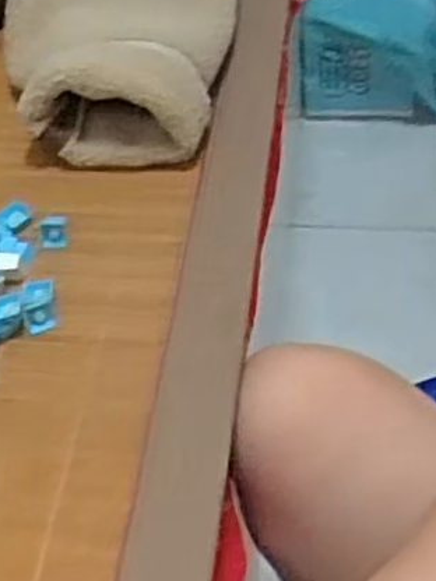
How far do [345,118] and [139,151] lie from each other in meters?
0.823

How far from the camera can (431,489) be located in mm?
548

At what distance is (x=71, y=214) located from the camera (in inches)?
26.19

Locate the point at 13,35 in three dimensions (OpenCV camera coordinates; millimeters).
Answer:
(-163, -203, 768)

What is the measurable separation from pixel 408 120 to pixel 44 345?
0.976m

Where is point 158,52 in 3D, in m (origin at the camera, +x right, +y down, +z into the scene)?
(-0.042, -0.169, 0.683)

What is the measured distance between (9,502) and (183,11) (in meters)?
0.442

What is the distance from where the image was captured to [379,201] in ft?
4.380

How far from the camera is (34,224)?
0.658 metres

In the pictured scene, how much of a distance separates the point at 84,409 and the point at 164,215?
0.523 feet

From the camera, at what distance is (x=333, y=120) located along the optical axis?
144.9 centimetres

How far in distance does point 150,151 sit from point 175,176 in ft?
0.082

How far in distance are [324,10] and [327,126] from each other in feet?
0.587

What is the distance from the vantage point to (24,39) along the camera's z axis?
76.9 cm

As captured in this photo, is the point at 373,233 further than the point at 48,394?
Yes

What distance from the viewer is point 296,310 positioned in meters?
1.313

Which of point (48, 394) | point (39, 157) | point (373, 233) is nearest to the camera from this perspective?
point (48, 394)

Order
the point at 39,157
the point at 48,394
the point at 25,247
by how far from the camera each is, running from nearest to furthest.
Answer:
the point at 48,394
the point at 25,247
the point at 39,157

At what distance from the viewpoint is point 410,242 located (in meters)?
1.308

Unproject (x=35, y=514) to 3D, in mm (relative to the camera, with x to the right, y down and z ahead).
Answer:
(-94, 115, 509)

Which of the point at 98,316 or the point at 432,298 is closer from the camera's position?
the point at 98,316

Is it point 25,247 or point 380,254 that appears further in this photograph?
point 380,254

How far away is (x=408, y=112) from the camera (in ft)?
4.708
